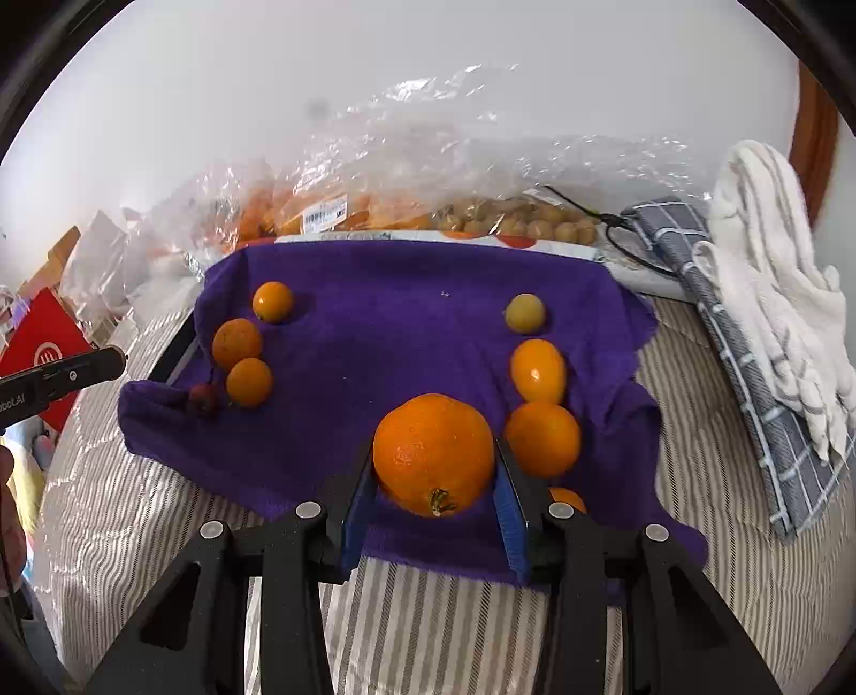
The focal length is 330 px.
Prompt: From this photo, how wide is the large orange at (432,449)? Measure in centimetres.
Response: 3.9

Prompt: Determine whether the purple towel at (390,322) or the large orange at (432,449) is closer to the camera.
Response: large orange

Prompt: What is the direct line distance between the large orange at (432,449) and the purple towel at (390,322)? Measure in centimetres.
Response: 14.9

